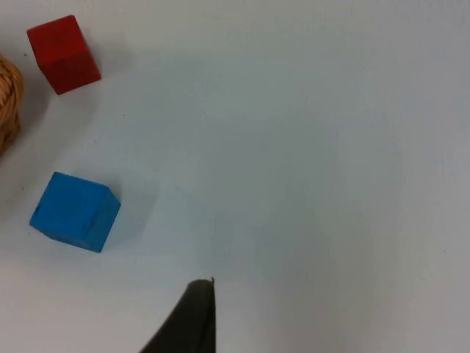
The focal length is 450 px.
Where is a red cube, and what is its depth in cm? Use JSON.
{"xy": [62, 54], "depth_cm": 42.7}
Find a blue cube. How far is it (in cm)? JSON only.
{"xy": [76, 212], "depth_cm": 36.8}
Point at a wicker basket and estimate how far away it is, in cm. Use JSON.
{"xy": [12, 84], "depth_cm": 39.3}
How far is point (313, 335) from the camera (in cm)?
37.6
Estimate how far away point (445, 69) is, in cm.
47.4
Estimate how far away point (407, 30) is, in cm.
49.3
